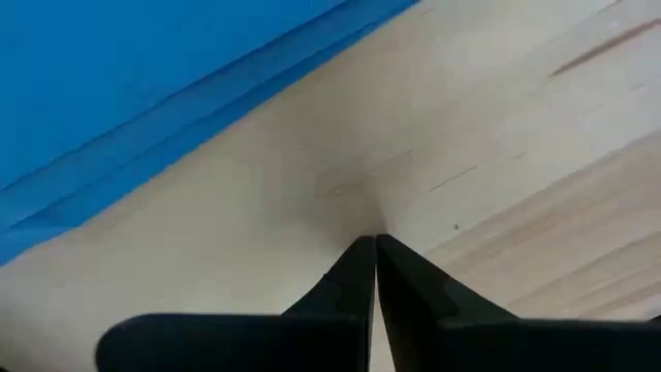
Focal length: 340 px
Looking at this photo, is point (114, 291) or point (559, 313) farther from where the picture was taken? That would be point (559, 313).
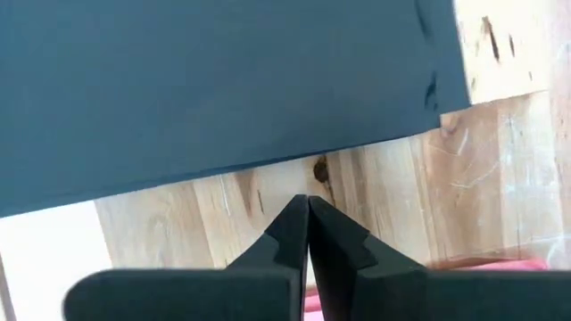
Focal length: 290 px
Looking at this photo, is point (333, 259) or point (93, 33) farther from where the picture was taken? That would be point (93, 33).
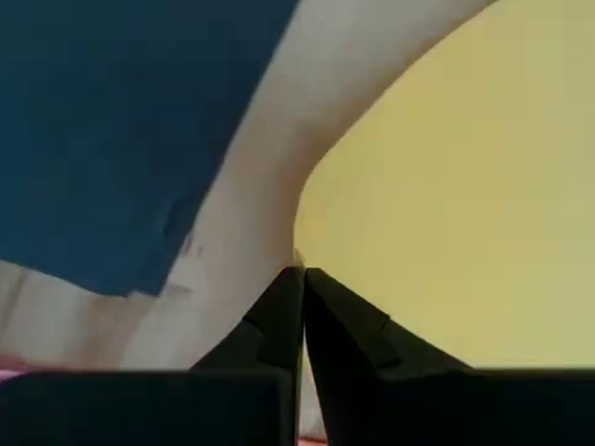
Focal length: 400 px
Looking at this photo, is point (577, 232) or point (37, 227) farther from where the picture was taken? That would be point (577, 232).
